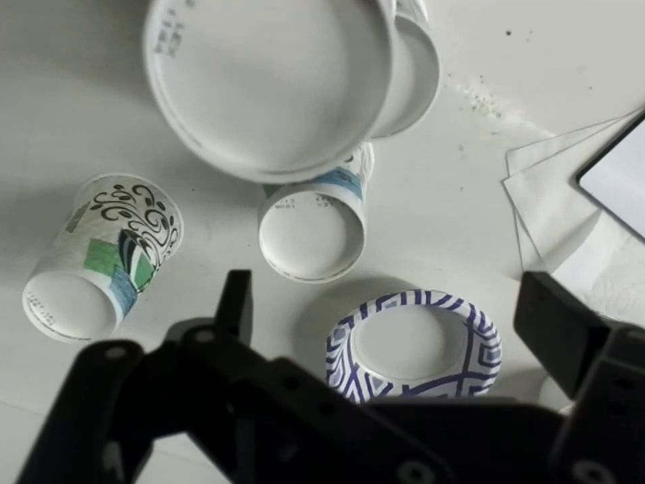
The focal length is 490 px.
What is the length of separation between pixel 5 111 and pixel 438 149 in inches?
12.37

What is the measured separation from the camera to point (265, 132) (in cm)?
13.2

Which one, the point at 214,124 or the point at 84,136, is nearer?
the point at 214,124

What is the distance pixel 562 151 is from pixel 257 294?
26.3cm

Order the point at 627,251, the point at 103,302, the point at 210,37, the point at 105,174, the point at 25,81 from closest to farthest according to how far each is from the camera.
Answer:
the point at 210,37
the point at 103,302
the point at 25,81
the point at 105,174
the point at 627,251

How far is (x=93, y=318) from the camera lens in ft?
0.995

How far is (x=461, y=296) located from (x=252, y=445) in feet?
1.192

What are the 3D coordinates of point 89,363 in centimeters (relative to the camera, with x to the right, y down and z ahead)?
(-4.9, 2.5, 10.0)

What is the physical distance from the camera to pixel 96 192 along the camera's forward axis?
350 millimetres

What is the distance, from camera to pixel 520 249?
410 millimetres

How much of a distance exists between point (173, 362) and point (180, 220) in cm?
29.1

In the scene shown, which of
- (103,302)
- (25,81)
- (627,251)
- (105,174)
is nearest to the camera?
(103,302)

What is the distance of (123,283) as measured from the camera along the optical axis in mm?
304

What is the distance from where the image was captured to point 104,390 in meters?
0.093

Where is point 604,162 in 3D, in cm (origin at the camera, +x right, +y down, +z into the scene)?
(20.1, -5.7, 36.8)

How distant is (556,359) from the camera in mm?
141

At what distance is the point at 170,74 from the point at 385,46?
0.172 feet

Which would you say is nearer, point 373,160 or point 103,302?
point 103,302

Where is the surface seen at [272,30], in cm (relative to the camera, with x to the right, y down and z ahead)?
(-1.2, -5.1, 11.9)

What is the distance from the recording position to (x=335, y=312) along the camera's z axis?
1.453ft

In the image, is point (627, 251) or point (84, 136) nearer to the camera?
point (84, 136)

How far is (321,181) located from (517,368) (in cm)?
32.1

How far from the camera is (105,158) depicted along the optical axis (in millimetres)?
361
